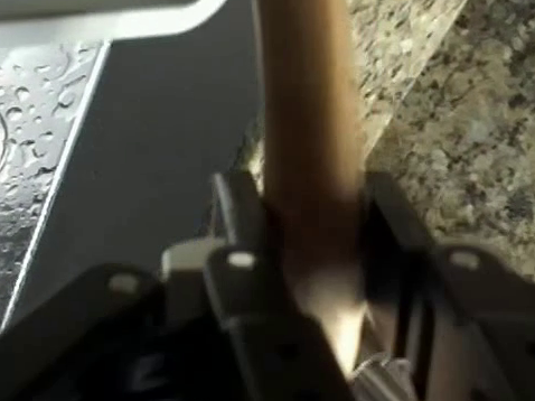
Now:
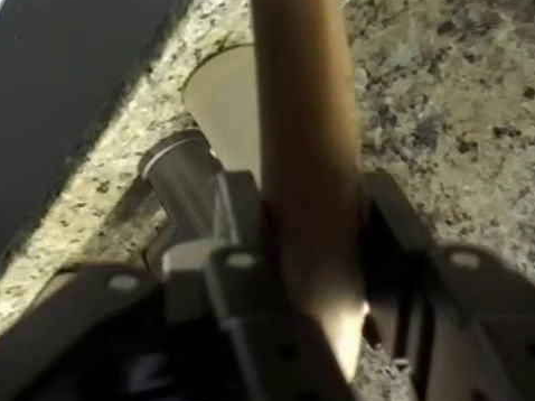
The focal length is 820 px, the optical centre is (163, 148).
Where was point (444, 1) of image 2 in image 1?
[510, 75]
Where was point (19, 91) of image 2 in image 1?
[105, 224]
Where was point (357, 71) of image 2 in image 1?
[434, 152]
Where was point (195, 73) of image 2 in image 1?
hidden
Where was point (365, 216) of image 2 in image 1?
on the gripper
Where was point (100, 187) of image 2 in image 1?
hidden
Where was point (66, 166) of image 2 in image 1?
hidden
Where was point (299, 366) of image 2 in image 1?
on the gripper
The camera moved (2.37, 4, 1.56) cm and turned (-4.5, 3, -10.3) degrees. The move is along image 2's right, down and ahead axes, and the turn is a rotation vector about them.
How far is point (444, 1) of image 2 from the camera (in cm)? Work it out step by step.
In image 1: (510, 75)
Lens distortion: small
Corrected for the turn = (510, 75) rotated by (4.5, -3, 10.3) degrees = (476, 71)
Shift in y = 71 − 1 = 70 px
Pixels from centre = 71 − 148 = -77 px
Depth = (focal length × move down − pixels from centre × move ahead) / shift = (820 × 4 − (-77) × 1.56) / 70 = (3280 − (-120.12)) / 70 = 3400.12 / 70 = 48.6 cm
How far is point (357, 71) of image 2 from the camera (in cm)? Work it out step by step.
In image 1: (434, 152)
Lens distortion: small
Corrected for the turn = (434, 152) rotated by (4.5, -3, 10.3) degrees = (388, 132)
Shift in y = 132 − 71 = 61 px
Pixels from centre = 132 − 148 = -16 px
Depth = (focal length × move down − pixels from centre × move ahead) / shift = (820 × 4 − (-16) × 1.56) / 61 = (3280 − (-24.96)) / 61 = 3304.96 / 61 = 54.2 cm
